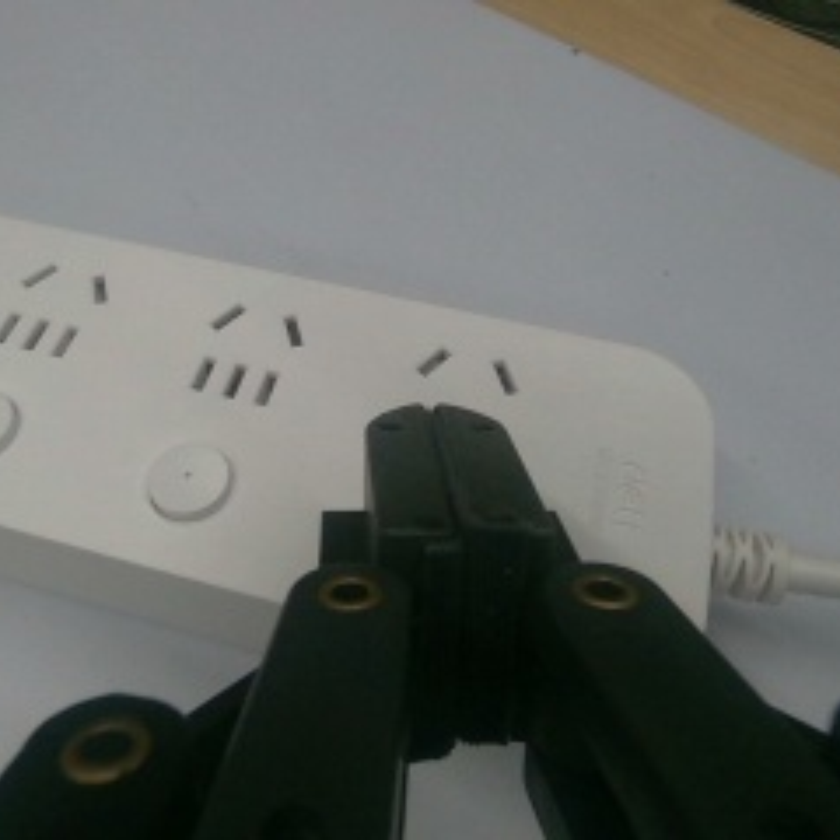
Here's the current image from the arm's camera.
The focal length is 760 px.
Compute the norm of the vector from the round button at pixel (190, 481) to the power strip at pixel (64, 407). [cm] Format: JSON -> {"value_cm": 3.0}
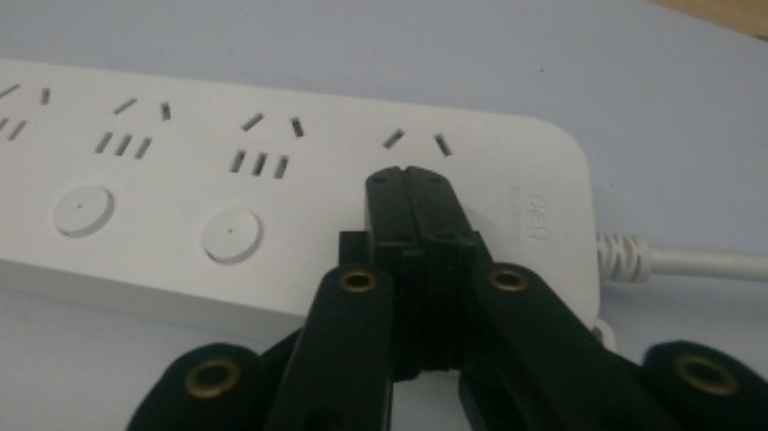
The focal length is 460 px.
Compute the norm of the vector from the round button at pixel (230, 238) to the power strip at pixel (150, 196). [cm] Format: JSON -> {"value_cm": 2.8}
